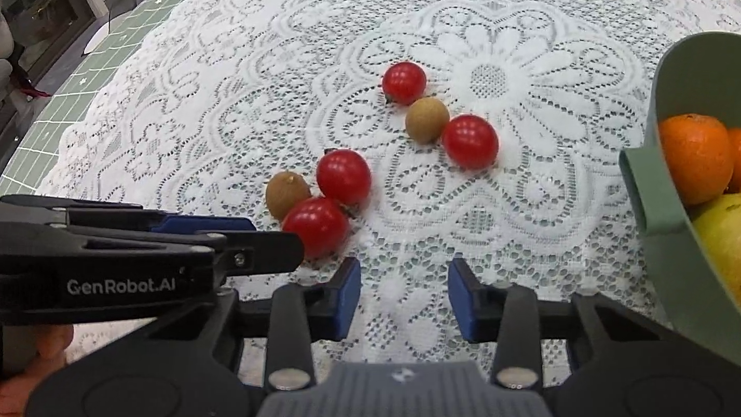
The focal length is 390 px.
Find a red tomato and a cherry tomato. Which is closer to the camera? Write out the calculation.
Red tomato: pixel (468, 137), depth ≈ 20.9 cm
Cherry tomato: pixel (319, 222), depth ≈ 18.8 cm
Depths: 18.8 < 20.9
Closer to the camera: cherry tomato
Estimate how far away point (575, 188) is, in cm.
20.7
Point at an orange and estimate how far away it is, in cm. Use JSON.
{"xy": [696, 147], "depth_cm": 12.6}
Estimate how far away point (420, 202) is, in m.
0.21
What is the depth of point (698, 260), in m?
0.10
